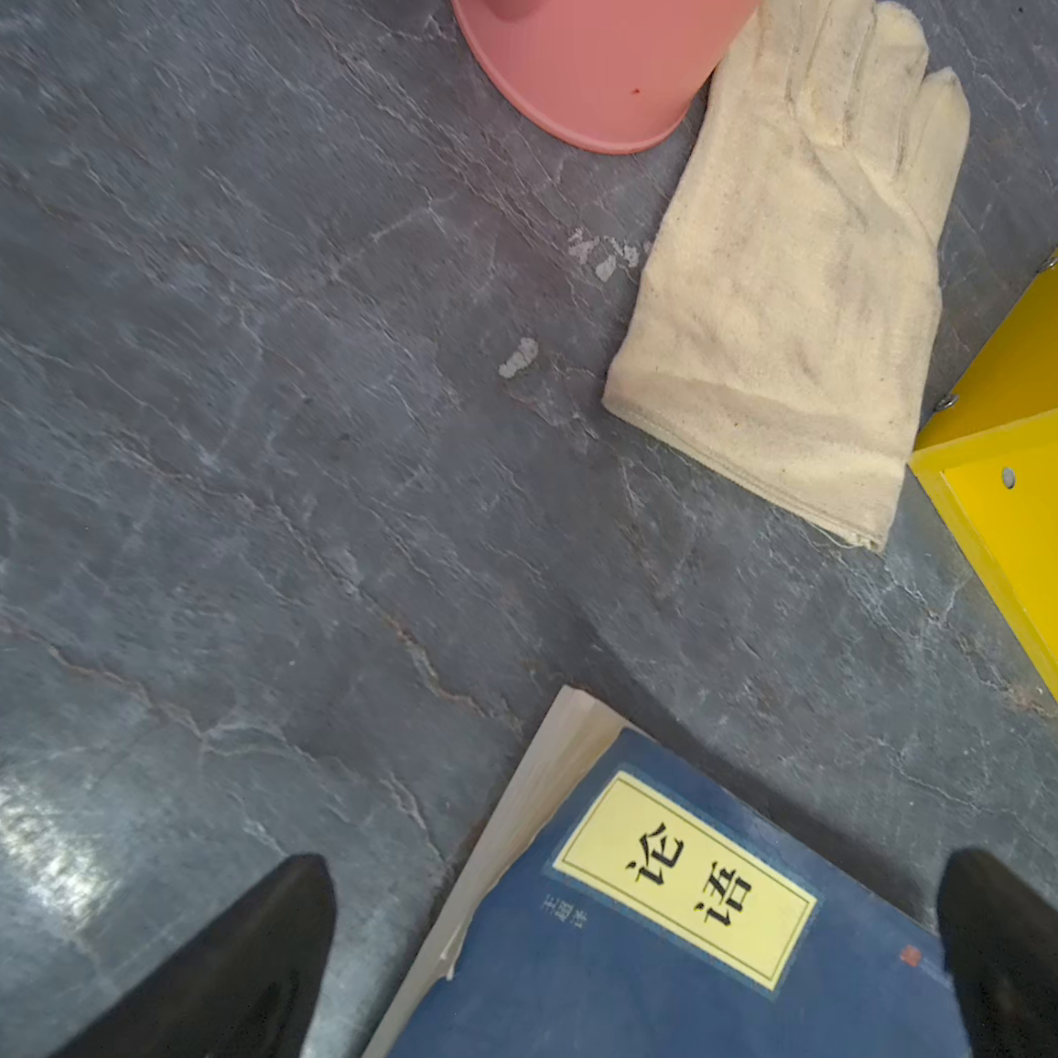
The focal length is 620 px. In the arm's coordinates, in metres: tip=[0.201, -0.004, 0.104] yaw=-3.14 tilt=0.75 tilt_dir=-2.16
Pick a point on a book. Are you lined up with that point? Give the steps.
Book: pixel (652, 951)
Spot straight below the gripper: (461, 771)
Offset right in the picture: about 0.053 m
Offset up in the picture: about -0.050 m
Picture right, in the arm's axes = (cos(yaw), sin(yaw)) = (cos(-3.14), sin(-3.14)) = (-1.000, -0.002)
Picture up, in the arm's axes = (-sin(yaw), cos(yaw)) = (0.002, -1.000)
Move = offset right * picture right + offset up * picture up = 0.053 * (-1.000, -0.002) + (-0.050) * (0.002, -1.000) = (-0.053, 0.050) m
Goal = tip + move = (0.201, -0.004) + (-0.053, 0.050) = (0.148, 0.046) m
Length of the move = sqrt((-0.053)^2 + 0.050^2) = 0.073 m
Lined up (within 0.02 m)? 0.073 >= 0.02, so no
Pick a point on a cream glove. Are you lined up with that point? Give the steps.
Cream glove: pixel (773, 356)
Spot straight below the gripper: (461, 771)
Offset right in the picture: about 0.115 m
Offset up in the picture: about 0.138 m
Picture right, in the arm's axes = (cos(yaw), sin(yaw)) = (cos(-3.14), sin(-3.14)) = (-1.000, -0.002)
Picture up, in the arm's axes = (-sin(yaw), cos(yaw)) = (0.002, -1.000)
Move = offset right * picture right + offset up * picture up = 0.115 * (-1.000, -0.002) + 0.138 * (0.002, -1.000) = (-0.115, -0.138) m
Goal = tip + move = (0.201, -0.004) + (-0.115, -0.138) = (0.086, -0.142) m
Length of the move = sqrt((-0.115)^2 + (-0.138)^2) = 0.180 m
Lined up (within 0.02 m)? 0.180 >= 0.02, so no
